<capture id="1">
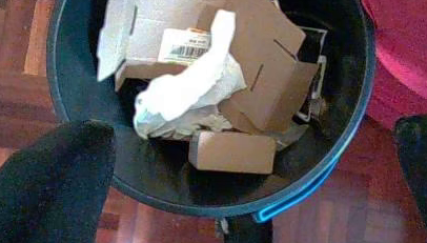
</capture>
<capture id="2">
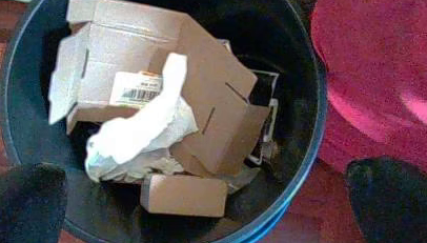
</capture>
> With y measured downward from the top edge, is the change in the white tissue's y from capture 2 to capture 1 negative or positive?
negative
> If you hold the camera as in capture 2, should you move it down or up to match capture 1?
down
